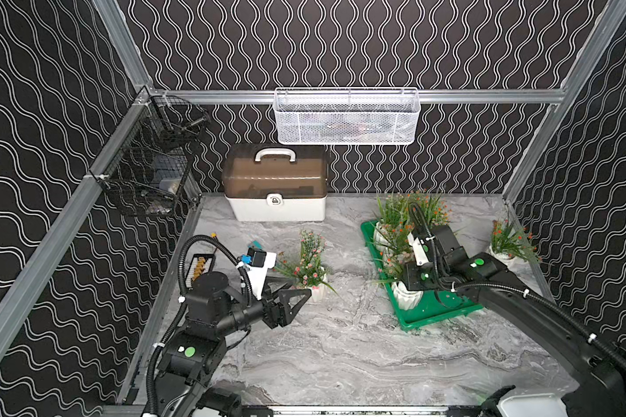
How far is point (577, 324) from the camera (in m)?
0.467
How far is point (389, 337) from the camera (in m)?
0.895
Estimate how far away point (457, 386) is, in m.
0.817
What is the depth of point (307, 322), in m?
0.921
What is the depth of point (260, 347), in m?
0.876
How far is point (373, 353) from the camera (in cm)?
86.7
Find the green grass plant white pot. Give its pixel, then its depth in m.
(394, 216), 1.012 m
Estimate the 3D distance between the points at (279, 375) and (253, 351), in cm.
9.6
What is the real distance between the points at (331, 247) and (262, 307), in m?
0.483
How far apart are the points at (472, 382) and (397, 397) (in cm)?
19.4
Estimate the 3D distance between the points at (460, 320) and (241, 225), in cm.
75.7
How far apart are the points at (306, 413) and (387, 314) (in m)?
0.330
